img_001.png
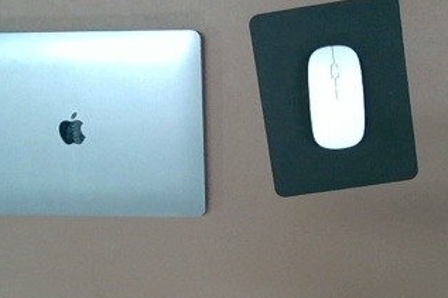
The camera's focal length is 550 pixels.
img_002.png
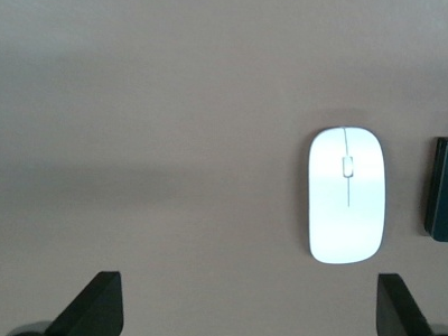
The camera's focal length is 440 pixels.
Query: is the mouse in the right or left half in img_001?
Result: Right
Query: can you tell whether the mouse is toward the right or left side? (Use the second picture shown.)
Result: Right
